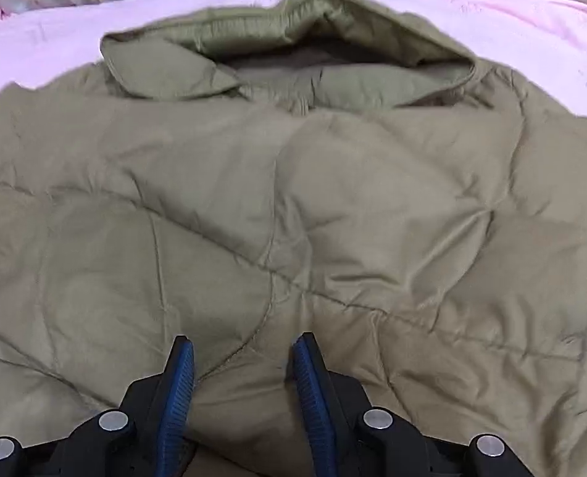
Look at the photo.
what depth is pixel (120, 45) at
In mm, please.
Depth: 255 mm.
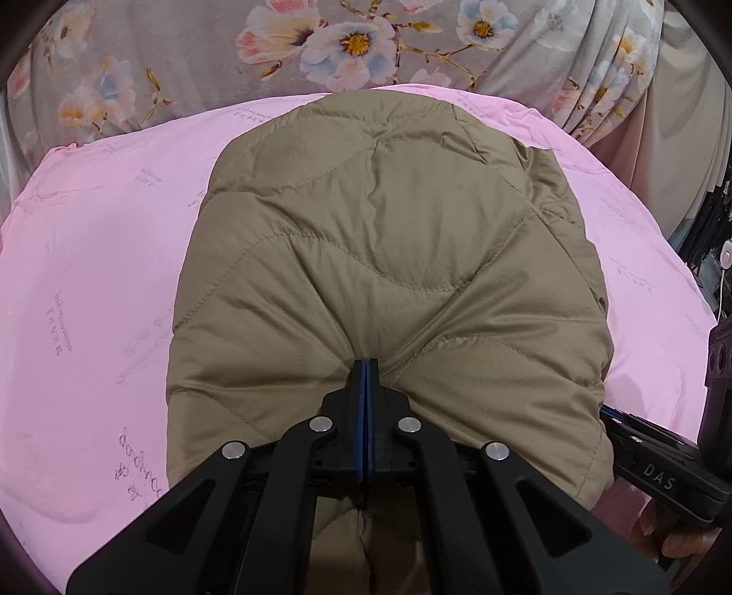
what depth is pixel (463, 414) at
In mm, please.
Depth: 92 mm.
